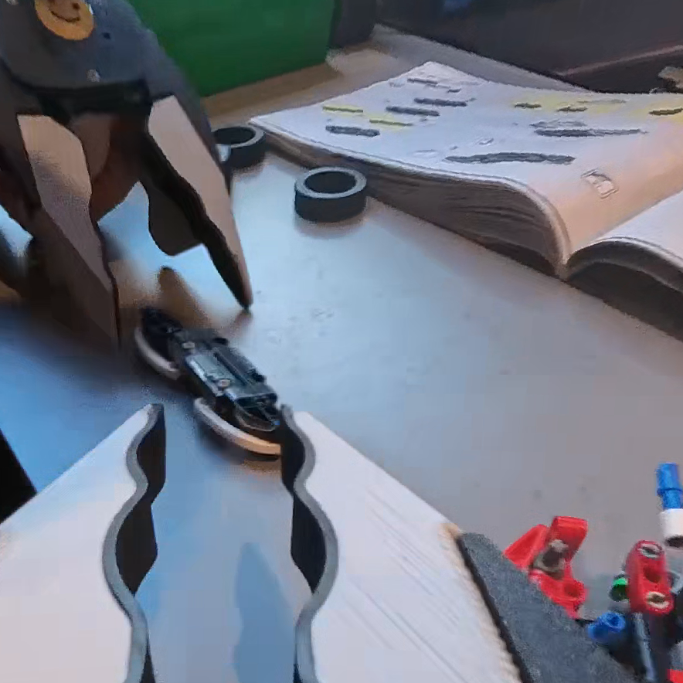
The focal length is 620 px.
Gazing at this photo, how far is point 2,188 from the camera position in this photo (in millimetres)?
302

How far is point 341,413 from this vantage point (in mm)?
262

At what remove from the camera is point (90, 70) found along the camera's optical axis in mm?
291

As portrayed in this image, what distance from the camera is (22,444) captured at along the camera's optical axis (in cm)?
23.5

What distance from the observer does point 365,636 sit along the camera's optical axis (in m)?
0.07

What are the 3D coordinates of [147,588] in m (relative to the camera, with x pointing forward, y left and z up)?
(0.187, 0.064, -0.082)

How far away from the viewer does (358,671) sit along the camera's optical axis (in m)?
0.07

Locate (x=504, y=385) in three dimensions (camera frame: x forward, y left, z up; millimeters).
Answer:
(283, -66, -23)

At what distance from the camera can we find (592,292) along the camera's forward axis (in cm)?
34.3

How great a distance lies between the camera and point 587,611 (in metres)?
0.20

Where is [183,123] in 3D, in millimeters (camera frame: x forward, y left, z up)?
(318, 79, 99)

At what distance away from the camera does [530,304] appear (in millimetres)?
332
